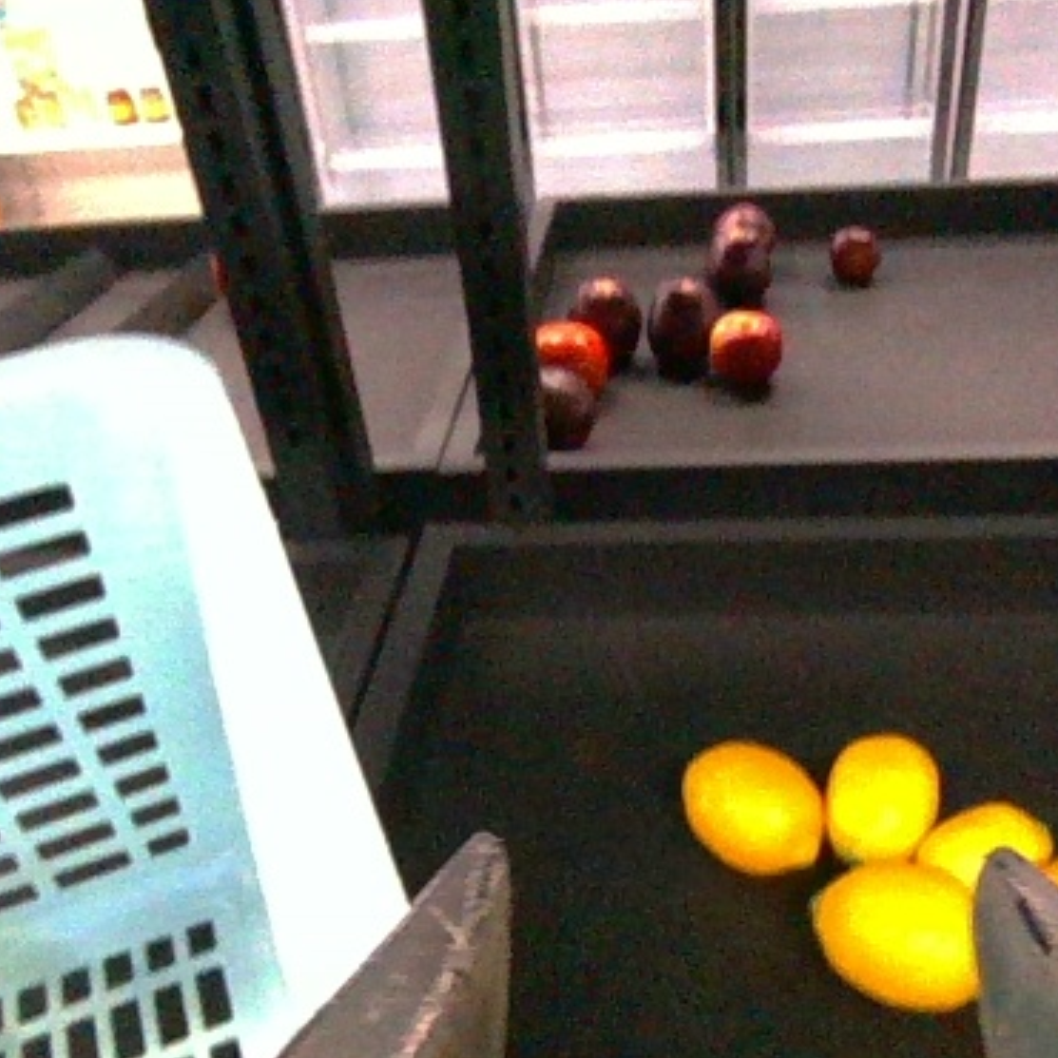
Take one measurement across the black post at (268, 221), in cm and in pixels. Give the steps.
Physical size ≈ 7.2 cm
Endpoints: (211, 237), (316, 209)
Size in the image = √((316 − 211)² + (237 − 209)²) = 109 px
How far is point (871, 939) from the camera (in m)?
0.56
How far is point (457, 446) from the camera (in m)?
1.02
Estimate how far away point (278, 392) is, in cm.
80.9
